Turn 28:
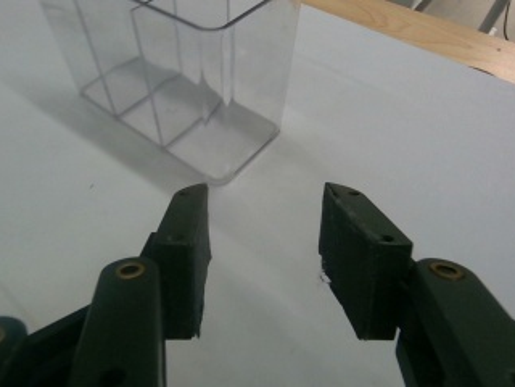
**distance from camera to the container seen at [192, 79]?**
around 0.138 m

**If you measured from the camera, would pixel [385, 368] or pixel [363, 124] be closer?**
pixel [385, 368]

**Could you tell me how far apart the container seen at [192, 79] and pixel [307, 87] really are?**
around 0.118 m

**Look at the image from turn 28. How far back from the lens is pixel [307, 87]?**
around 0.237 m

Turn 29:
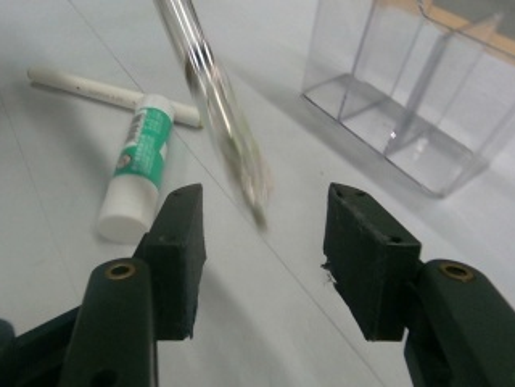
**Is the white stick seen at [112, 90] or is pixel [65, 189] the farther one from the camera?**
the white stick seen at [112, 90]

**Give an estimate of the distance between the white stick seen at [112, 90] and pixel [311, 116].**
around 0.144 m

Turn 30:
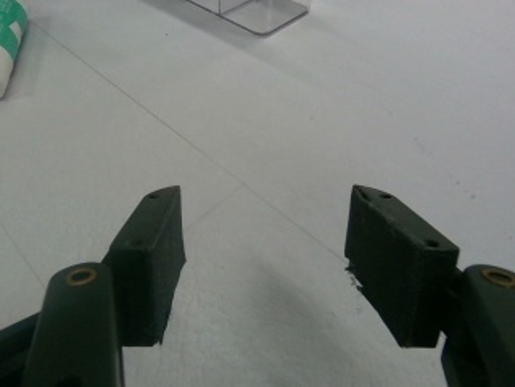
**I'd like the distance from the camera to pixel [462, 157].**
around 0.187 m

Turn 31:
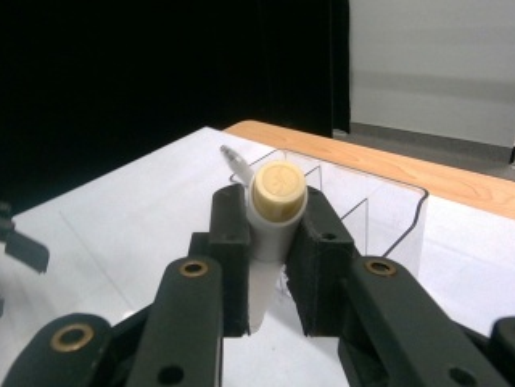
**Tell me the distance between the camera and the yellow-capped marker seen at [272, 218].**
around 0.087 m

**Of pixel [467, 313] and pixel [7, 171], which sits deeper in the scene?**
pixel [7, 171]

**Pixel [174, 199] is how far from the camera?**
around 0.458 m

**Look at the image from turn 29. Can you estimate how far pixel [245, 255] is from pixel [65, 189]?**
around 0.111 m

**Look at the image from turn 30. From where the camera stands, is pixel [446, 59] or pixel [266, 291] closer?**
pixel [266, 291]

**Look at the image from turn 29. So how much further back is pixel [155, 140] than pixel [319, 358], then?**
around 0.045 m

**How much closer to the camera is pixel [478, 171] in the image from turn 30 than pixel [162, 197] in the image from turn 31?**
0.288 m

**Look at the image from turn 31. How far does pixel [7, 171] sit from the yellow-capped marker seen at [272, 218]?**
around 0.970 m

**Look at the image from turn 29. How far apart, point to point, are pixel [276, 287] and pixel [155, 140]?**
around 0.103 m

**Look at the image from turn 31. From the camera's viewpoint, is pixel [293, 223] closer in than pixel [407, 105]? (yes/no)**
yes

